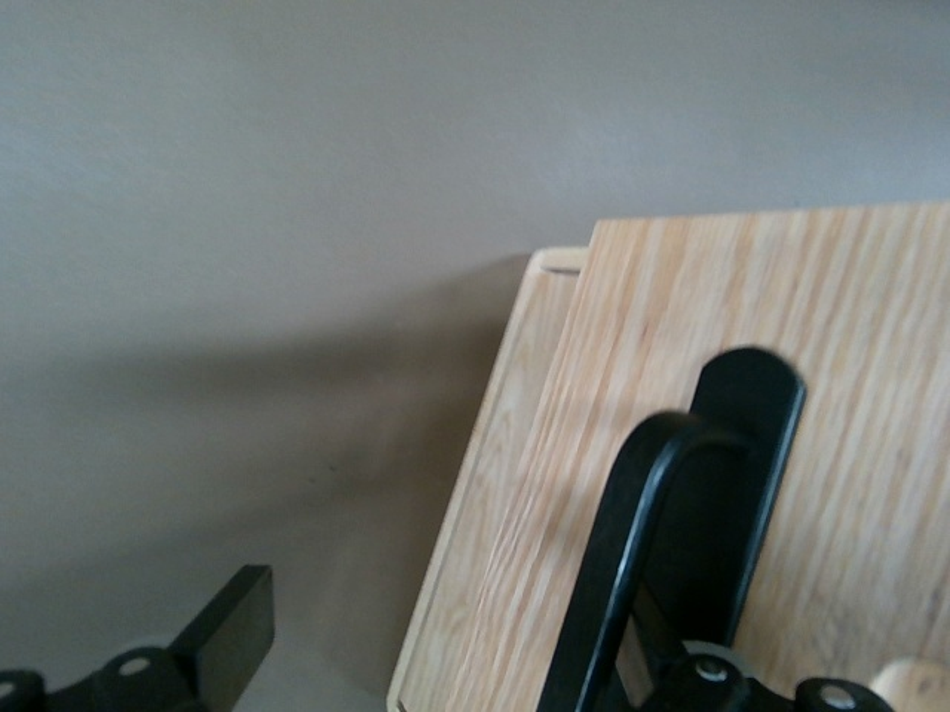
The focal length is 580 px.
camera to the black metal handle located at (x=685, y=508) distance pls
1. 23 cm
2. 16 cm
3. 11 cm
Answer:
2
